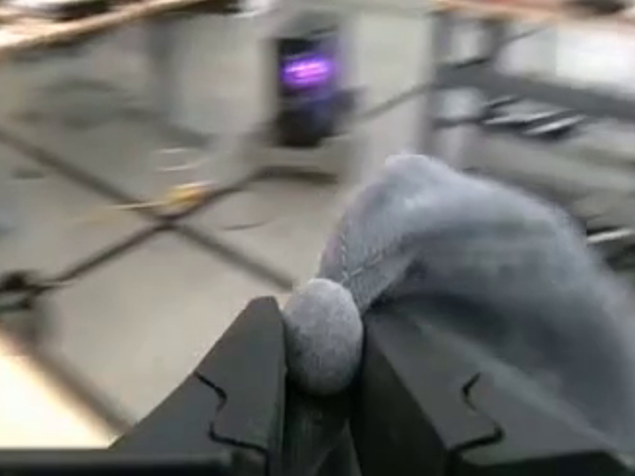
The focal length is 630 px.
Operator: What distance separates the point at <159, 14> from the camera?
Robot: 3.07 m
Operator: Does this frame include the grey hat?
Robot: Yes
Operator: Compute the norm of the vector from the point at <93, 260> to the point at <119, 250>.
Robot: 0.12 m
